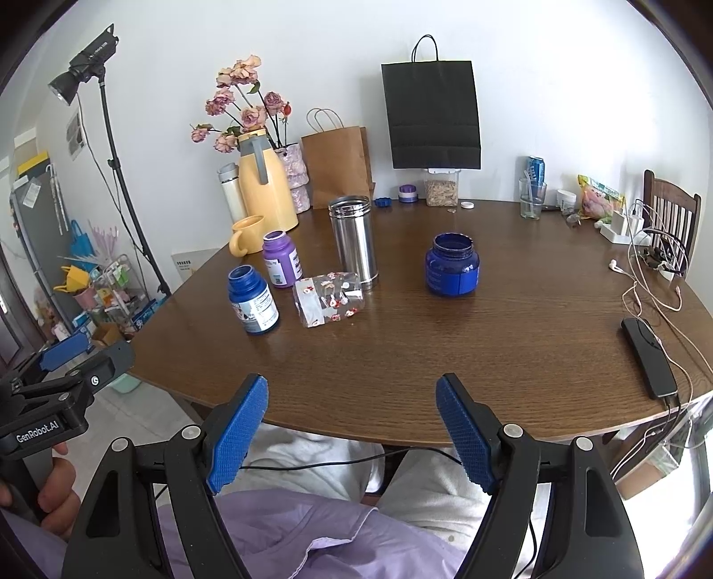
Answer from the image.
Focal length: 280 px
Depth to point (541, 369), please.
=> About 10.8 inches from the camera.
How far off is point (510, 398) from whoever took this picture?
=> I'd say 10.1 inches.
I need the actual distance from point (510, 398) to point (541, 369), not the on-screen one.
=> Close to 2.6 inches.
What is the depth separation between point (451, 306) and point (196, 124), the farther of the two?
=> 16.0 inches more distance.
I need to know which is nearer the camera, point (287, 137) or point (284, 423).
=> That's point (284, 423).
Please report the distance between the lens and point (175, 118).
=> 31.0 inches, roughly.
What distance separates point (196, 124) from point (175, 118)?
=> About 5.5 inches.
